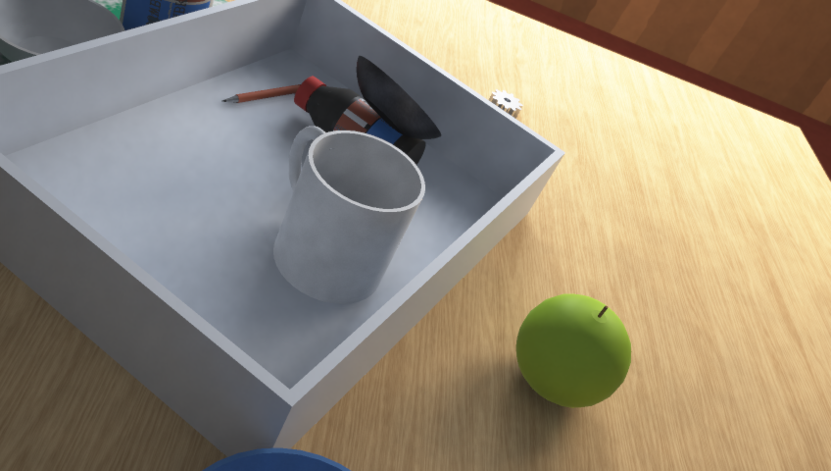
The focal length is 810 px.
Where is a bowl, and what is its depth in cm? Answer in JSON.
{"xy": [393, 102], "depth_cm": 63.0}
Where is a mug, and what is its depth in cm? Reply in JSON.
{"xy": [338, 229], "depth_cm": 54.2}
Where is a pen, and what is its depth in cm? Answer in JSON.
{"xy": [263, 94], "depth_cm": 73.4}
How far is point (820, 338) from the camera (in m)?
0.807
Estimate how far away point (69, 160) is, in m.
0.592
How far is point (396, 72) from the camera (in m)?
0.773
